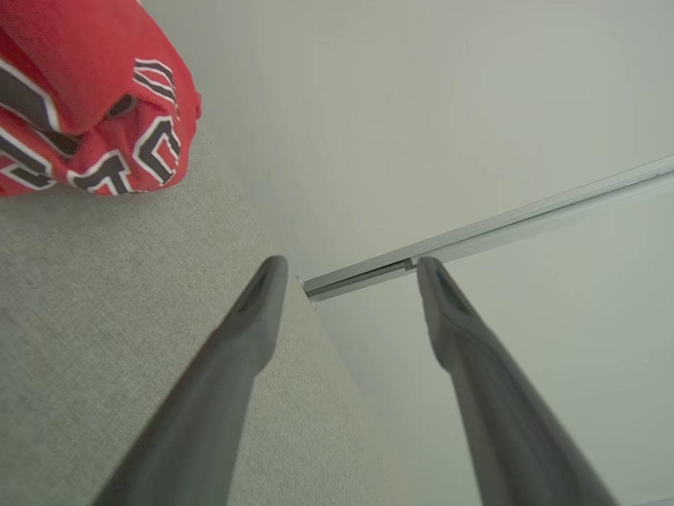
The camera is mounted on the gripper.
Question: The point at column 356, row 462 nearer to the lens than the point at column 580, row 159? (yes/no)
Answer: yes

Question: Camera-to-point at column 31, row 313 range, in mm?
Answer: 164 mm

Question: How far away from the viewer does the point at column 409, row 367 sit, in mm?
Answer: 882 mm

Question: Please tell me the depth of the point at column 332, row 26 as seen from the camera. Answer in mm.
Answer: 577 mm

